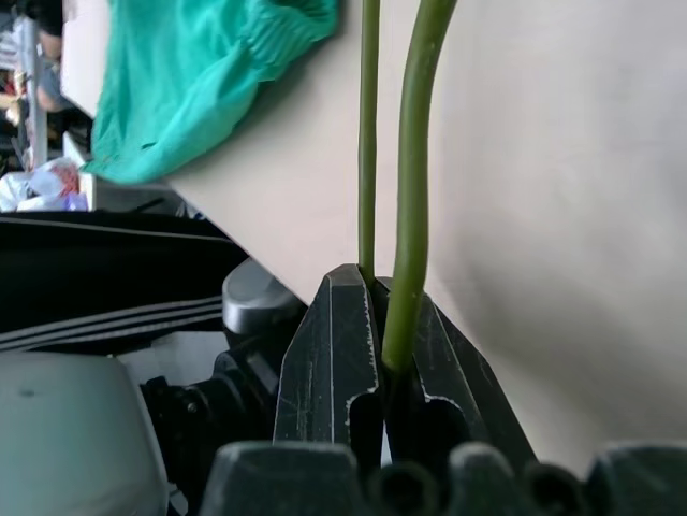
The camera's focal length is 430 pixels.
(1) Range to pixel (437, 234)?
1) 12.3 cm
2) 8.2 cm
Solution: 1
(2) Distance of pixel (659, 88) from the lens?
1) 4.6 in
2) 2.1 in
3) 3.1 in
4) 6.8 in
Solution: 3
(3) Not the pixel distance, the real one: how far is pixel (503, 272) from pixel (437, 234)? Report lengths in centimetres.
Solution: 2.3 cm
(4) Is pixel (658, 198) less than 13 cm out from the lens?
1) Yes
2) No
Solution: 1
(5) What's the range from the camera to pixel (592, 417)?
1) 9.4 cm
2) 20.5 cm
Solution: 1
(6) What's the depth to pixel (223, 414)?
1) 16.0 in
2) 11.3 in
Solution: 2
